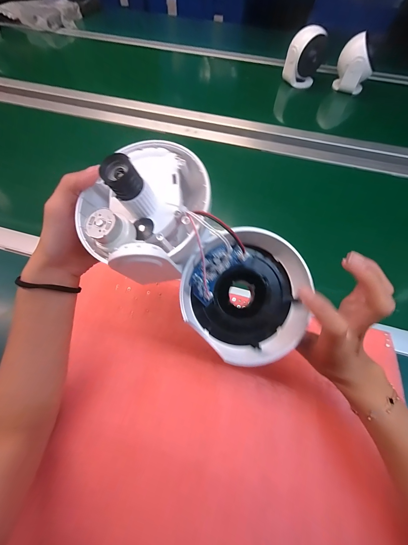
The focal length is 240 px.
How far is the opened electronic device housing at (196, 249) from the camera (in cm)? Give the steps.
Edge pixels: (100, 168), (306, 332)
Actual size ≈ 24.1 cm
Size in the image = √((306 − 100)² + (332 − 168)²) = 263 px
Distance = focal length × actual size ÷ size in the image = 240 × 24.1 ÷ 263 = 22.0 cm
